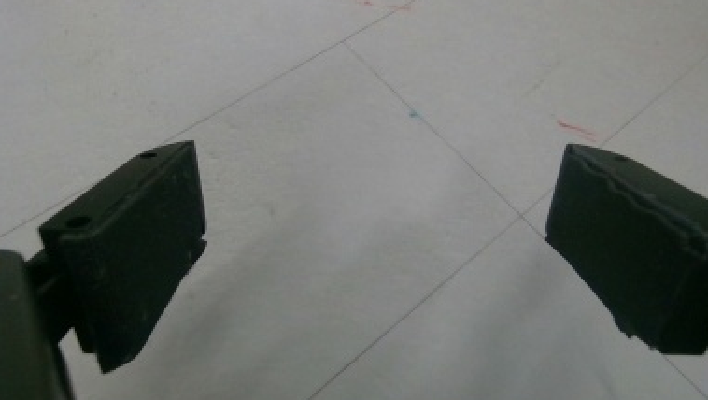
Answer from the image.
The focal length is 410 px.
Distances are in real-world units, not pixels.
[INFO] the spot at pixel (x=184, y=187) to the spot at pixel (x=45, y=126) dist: 94 mm
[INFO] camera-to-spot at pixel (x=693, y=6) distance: 171 mm
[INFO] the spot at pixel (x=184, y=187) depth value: 82 mm
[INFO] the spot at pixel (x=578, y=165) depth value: 79 mm
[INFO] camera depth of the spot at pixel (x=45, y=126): 138 mm
